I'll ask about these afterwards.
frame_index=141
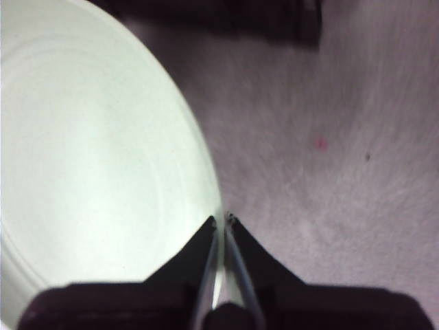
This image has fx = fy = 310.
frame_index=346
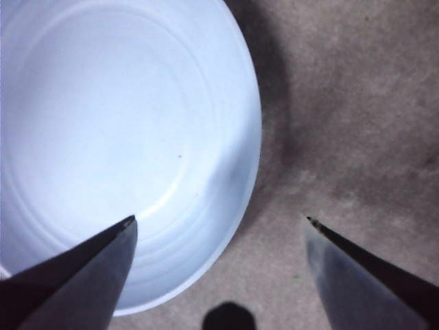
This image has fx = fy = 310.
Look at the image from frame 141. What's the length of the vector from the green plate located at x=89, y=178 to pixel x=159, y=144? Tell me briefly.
About 4.9 centimeters.

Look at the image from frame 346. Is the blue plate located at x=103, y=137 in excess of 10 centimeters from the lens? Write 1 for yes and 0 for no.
1

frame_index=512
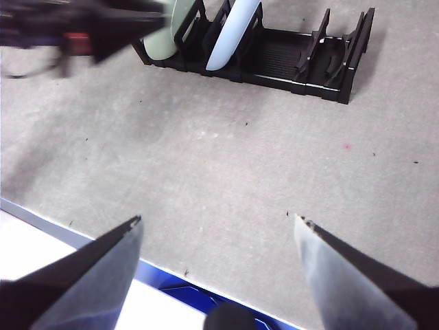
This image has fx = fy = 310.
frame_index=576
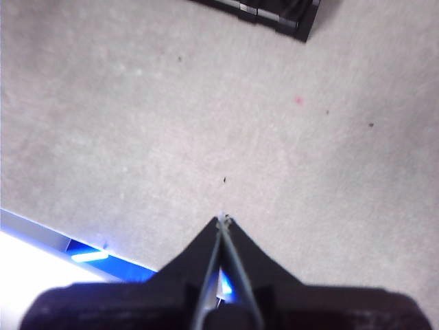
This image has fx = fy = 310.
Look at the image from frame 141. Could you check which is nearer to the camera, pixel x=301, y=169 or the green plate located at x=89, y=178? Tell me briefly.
Looks like the green plate located at x=89, y=178.

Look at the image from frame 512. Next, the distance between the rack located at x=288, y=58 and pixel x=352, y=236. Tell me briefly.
Best guess: 31.1 centimeters.

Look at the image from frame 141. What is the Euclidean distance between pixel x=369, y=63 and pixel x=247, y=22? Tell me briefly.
It's about 10.1 centimeters.

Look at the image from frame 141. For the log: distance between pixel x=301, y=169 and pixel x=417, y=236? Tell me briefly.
Roughly 10.1 centimeters in a straight line.

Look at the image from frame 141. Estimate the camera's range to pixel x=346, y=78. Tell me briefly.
I'd say 24.8 centimeters.

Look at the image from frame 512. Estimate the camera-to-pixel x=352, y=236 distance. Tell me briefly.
Somewhere near 39.8 centimeters.

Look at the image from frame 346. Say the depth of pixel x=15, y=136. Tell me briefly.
Approximately 19.6 centimeters.

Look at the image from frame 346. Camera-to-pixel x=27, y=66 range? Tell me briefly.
It's roughly 18.9 centimeters from the lens.

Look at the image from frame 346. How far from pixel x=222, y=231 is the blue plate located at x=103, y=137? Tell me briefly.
Looks like 9.3 centimeters.

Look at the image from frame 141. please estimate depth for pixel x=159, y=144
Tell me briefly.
Estimated at 16.0 centimeters.

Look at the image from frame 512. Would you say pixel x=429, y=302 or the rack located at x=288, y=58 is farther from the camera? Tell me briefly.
The rack located at x=288, y=58, by depth.

